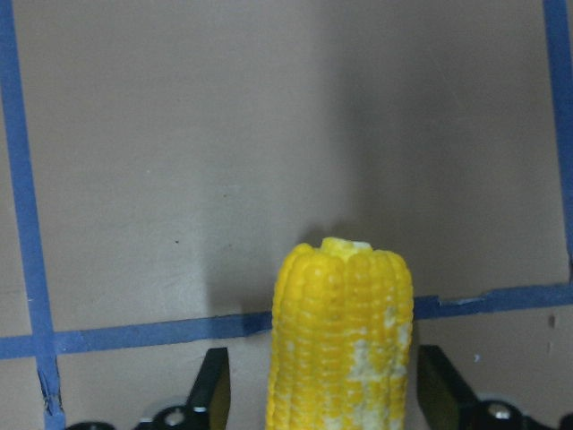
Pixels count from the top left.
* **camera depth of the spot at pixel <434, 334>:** 18 centimetres
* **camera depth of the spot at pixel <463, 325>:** 18 centimetres
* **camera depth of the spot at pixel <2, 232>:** 18 centimetres
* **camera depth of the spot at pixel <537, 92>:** 18 centimetres
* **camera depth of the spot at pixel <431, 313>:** 18 centimetres
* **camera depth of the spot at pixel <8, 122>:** 18 centimetres
